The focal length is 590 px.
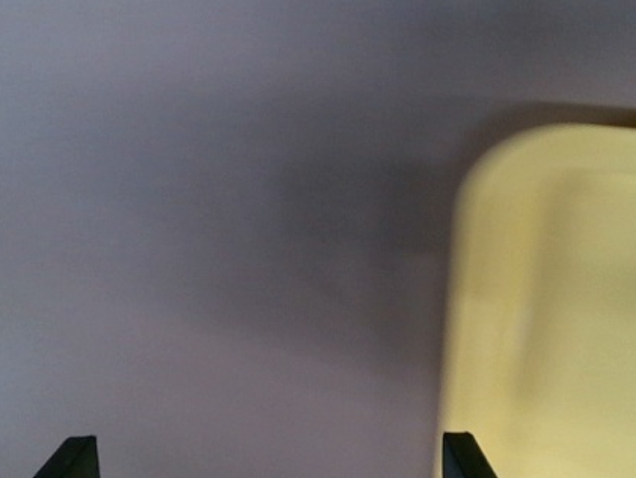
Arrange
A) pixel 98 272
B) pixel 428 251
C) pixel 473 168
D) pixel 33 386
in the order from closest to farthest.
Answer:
pixel 473 168, pixel 428 251, pixel 98 272, pixel 33 386

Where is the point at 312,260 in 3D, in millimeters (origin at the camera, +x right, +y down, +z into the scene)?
(-3, 10, 281)

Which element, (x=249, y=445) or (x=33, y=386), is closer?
(x=249, y=445)

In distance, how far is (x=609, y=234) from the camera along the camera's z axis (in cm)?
21.7

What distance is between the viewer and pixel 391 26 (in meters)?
0.21

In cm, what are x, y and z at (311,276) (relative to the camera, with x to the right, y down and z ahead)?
(-0.3, 1.8, 28.7)

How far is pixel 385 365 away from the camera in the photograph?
295mm

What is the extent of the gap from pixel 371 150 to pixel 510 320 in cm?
9.0

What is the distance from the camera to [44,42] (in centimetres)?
28.3

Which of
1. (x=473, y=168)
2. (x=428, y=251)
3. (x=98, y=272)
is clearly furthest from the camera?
(x=98, y=272)

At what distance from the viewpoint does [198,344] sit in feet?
1.15

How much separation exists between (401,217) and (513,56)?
0.261 ft

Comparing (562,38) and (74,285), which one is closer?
(562,38)

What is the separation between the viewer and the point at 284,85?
9.51 inches

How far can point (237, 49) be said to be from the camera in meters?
0.24

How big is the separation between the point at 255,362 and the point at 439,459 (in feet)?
0.37

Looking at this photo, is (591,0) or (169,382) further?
(169,382)

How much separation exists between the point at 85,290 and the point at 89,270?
0.02 meters

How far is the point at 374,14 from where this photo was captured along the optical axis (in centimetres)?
21.2

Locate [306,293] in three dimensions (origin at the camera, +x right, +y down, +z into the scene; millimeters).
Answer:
(-6, 27, 293)

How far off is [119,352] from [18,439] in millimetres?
224

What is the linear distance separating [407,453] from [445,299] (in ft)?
0.35

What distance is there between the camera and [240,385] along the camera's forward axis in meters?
0.35
